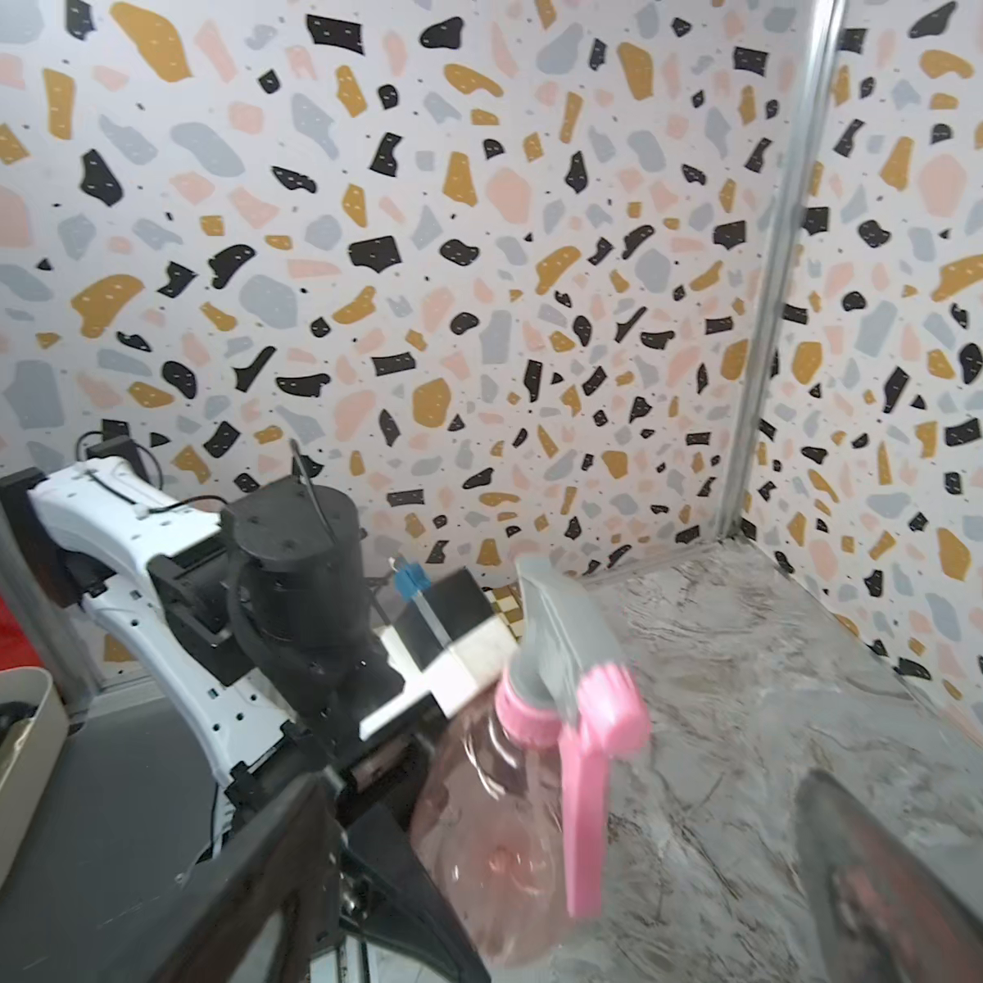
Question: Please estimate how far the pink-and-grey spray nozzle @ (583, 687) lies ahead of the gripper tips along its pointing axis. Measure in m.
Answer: 0.039

